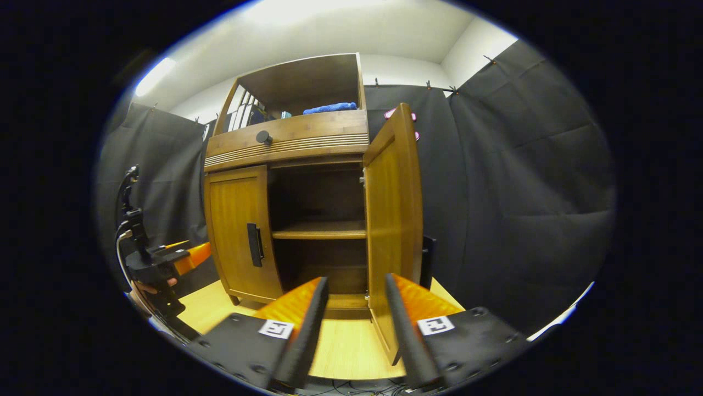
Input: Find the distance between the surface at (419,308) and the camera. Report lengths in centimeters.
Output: ~8.2 cm.
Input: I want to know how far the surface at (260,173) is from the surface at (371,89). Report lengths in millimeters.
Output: ~1097 mm.
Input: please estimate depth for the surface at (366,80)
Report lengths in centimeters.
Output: ~107.0 cm.
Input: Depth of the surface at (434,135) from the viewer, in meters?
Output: ~1.021 m.
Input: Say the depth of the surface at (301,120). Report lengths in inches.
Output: ~18.3 in.
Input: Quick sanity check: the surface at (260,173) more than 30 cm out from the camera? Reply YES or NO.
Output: YES.
